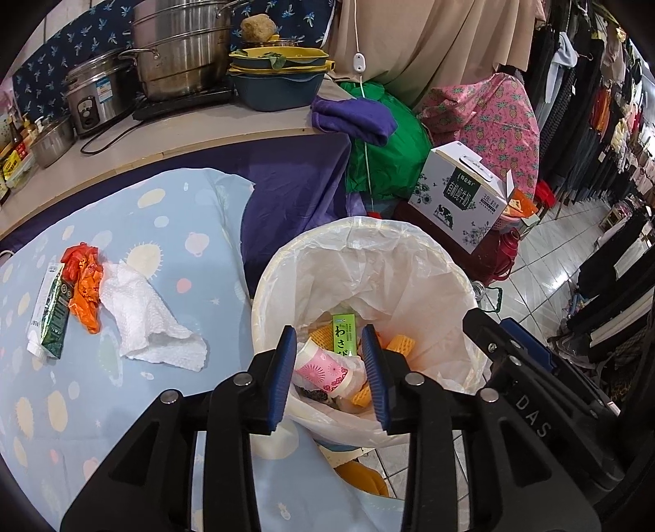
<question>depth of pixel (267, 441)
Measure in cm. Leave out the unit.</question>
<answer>18.3</answer>
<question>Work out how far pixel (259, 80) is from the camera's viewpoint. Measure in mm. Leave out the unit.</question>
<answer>403</answer>
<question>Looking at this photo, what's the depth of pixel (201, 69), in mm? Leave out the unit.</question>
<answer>426</answer>
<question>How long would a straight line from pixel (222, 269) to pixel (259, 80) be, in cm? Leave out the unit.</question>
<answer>40.6</answer>
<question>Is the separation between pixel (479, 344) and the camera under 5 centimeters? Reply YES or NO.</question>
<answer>NO</answer>
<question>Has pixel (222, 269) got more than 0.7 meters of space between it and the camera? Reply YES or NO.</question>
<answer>NO</answer>
